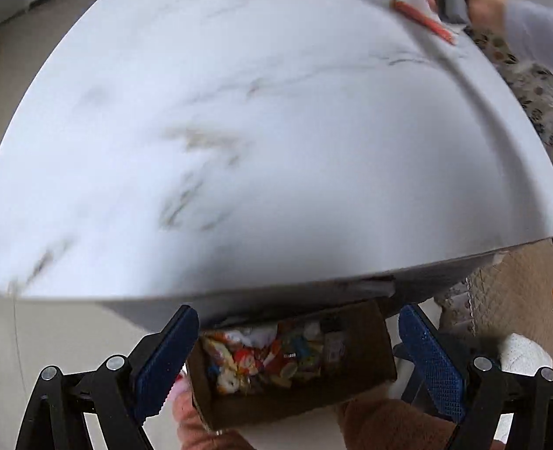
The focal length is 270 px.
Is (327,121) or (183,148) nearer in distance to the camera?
(183,148)

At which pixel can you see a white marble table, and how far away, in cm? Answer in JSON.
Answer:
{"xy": [254, 148], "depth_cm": 17.4}

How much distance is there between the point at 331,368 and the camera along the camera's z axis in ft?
2.055

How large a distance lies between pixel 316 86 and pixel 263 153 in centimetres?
9.2

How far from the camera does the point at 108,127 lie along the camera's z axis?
15.9 centimetres

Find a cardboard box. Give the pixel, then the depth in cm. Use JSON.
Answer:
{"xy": [364, 383], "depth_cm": 49.7}

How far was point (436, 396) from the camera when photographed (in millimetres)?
64

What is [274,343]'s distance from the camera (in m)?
0.627

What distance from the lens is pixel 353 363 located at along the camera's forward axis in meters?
0.585

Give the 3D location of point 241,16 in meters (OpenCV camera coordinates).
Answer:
(-0.046, -0.239, 0.241)

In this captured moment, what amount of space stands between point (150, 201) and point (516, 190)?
38.9 centimetres

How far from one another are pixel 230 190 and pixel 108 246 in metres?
0.081

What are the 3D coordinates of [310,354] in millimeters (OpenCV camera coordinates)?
(82, 329, 627)

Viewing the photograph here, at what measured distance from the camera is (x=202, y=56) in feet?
0.660

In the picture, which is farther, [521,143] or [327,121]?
[521,143]

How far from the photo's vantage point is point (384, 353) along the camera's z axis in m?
0.496

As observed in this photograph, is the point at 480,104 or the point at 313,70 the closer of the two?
the point at 313,70

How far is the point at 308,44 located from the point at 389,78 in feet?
0.315

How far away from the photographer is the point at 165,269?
136 mm
